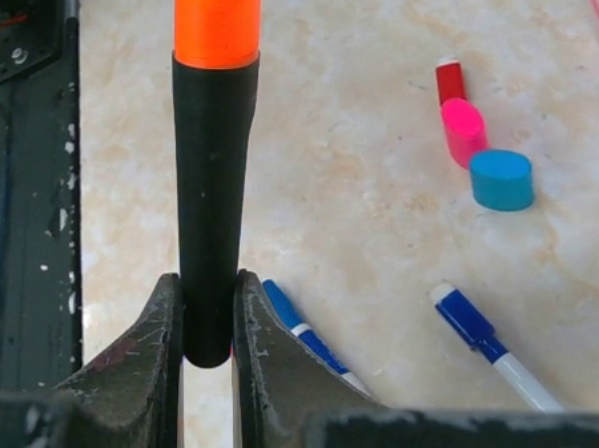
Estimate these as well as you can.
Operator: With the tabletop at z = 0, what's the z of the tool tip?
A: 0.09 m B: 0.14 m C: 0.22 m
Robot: B
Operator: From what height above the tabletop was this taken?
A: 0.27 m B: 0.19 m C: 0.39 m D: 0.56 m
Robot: A
